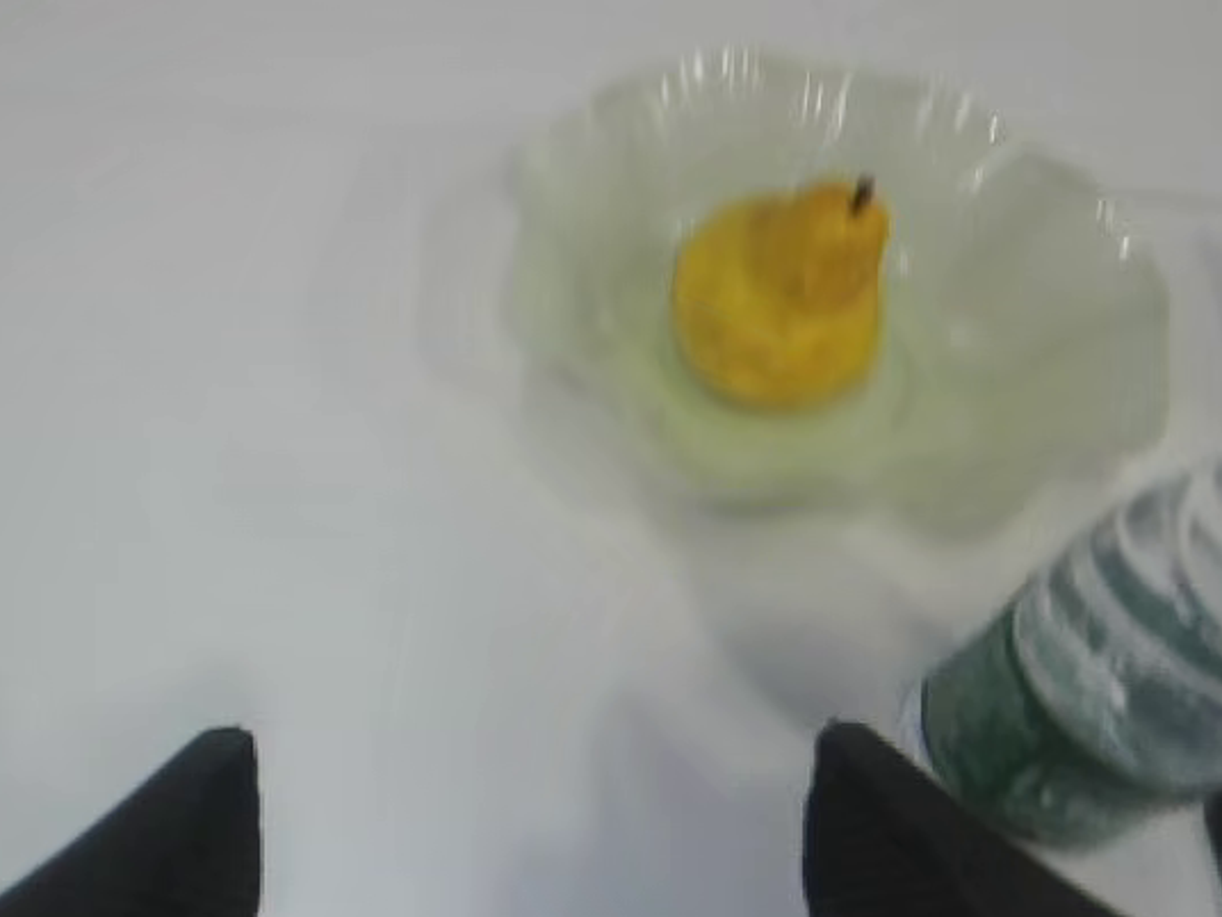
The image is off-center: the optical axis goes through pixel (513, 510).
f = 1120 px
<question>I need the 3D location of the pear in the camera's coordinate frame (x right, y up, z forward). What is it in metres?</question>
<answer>(0.082, 0.066, 0.344)</answer>
